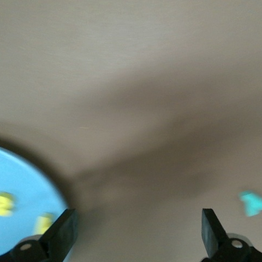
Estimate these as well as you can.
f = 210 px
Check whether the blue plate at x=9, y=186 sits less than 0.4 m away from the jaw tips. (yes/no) Yes
